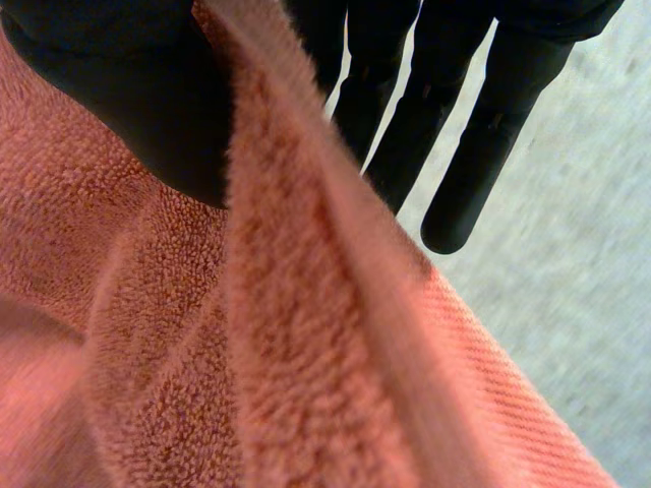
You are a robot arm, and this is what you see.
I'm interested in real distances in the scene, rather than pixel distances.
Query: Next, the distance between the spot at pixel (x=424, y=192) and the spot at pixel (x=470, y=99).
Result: 0.147 metres
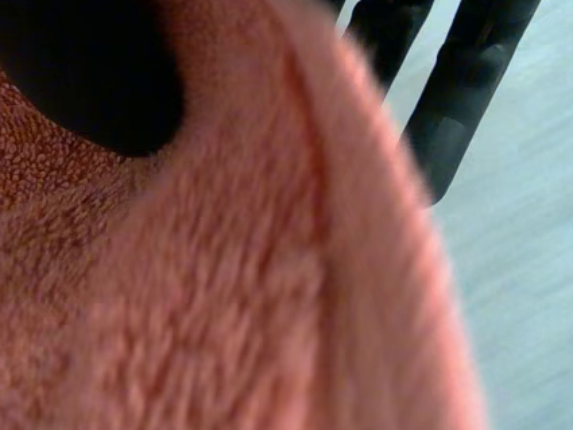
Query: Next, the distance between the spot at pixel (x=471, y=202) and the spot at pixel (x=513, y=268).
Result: 0.077 metres
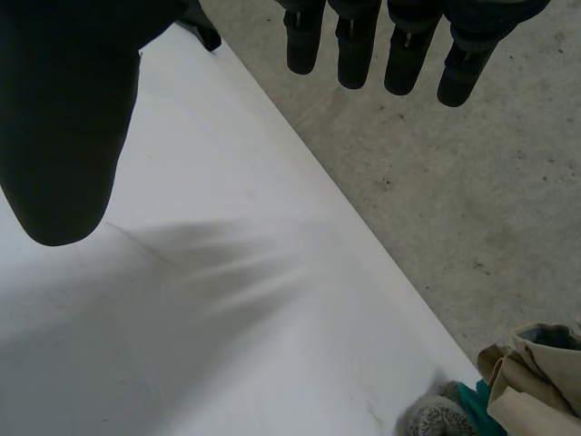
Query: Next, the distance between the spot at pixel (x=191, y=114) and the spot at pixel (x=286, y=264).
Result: 0.189 metres
